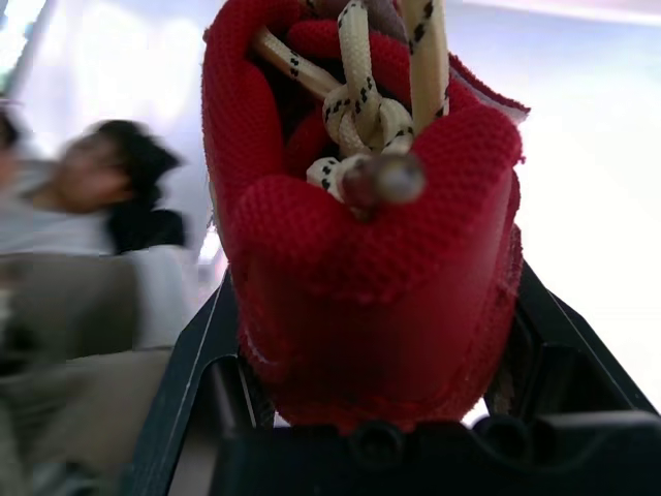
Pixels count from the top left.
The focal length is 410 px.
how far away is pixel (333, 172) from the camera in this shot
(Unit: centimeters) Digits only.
6.2
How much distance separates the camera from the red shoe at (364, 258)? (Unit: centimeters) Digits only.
5.5
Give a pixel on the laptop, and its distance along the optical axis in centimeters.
Laptop not visible.
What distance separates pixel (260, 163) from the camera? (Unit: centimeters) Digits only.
6.6
